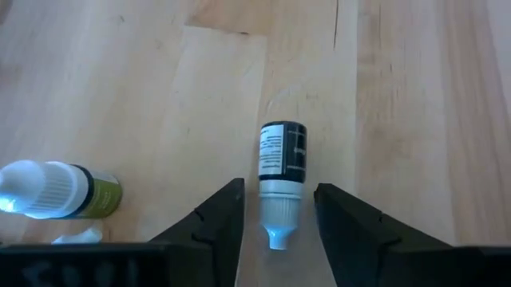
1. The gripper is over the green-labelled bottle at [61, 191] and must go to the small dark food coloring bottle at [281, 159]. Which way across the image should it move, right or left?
right
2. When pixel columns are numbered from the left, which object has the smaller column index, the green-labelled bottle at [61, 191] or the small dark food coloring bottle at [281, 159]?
the green-labelled bottle
